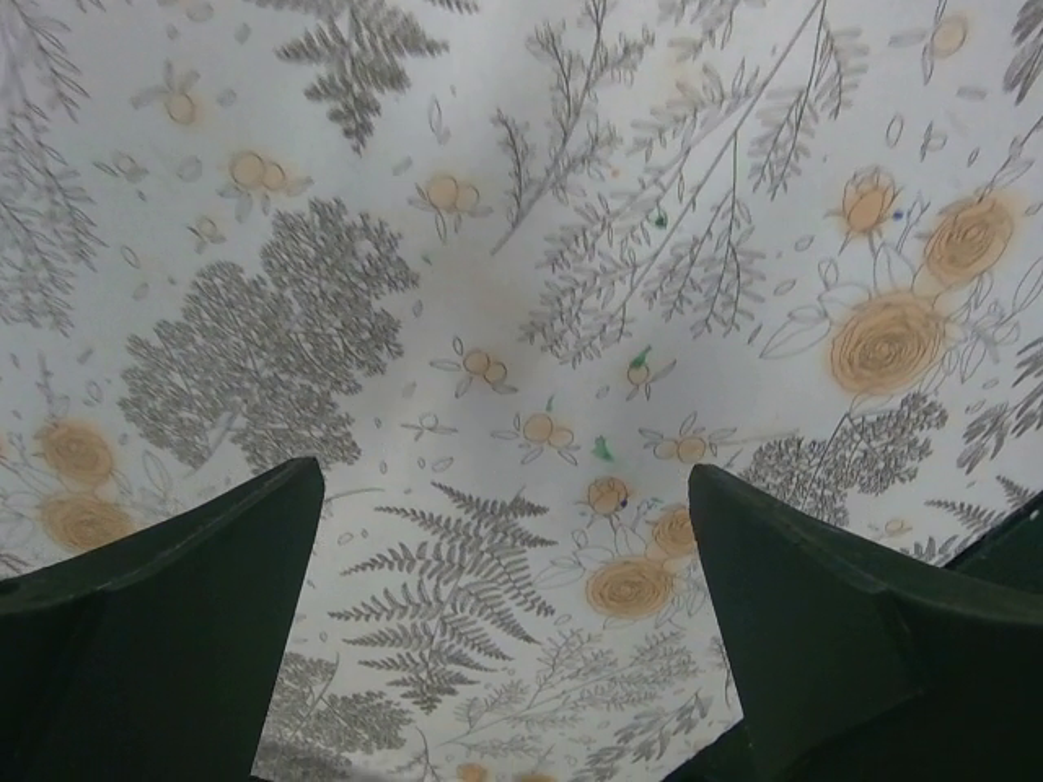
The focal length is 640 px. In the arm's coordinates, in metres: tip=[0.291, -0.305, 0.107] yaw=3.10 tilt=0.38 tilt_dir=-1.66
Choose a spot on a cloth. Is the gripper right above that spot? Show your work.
Cloth: pixel (519, 261)
Spot straight below the gripper: (501, 331)
Offset right in the image ≈ 0.006 m
Offset up in the image ≈ 0.026 m
Image right, in the arm's axes = (cos(yaw), sin(yaw)) = (cos(3.10), sin(3.10)) = (-0.999, 0.042)
Image up, in the arm's axes = (-sin(yaw), cos(yaw)) = (-0.042, -0.999)
Move = offset right × image right + offset up × image up = 0.006 × (-0.999, 0.042) + 0.026 × (-0.042, -0.999) = (-0.007, -0.026) m
Target = tip + move = (0.291, -0.305) + (-0.007, -0.026) = (0.284, -0.331) m
Distance to move = √((-0.007)² + (-0.026)²) = 0.027 m
Lined up (within 0.02 m)? 0.027 ≥ 0.02, so no
